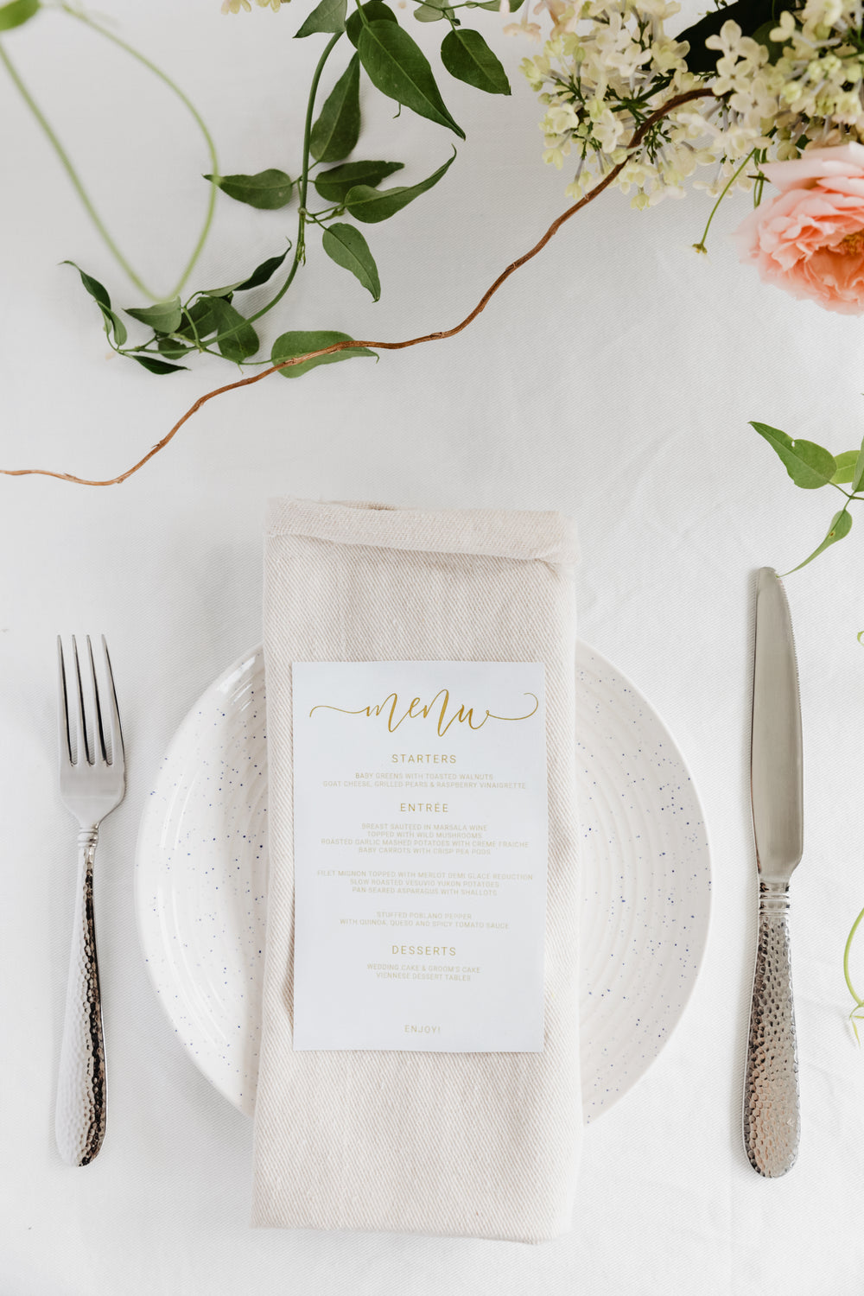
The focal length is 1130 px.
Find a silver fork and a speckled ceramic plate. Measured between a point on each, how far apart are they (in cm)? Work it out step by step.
Silver fork: at (90, 810), depth ≈ 46.7 cm
Speckled ceramic plate: at (614, 866), depth ≈ 44.9 cm
Gap in the image plane ≈ 21.5 cm
Depth gap = 46.7 − 44.9 = 1.8 cm
Distance = √(gap in the image plane² + depth gap²) = √(21.5² + 1.8²) = 21.6 cm
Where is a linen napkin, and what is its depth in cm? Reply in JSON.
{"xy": [422, 1101], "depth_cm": 42.4}
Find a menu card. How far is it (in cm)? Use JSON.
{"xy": [420, 855], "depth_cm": 43.3}
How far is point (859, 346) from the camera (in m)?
0.48
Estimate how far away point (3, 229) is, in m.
0.49
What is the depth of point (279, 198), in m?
0.48
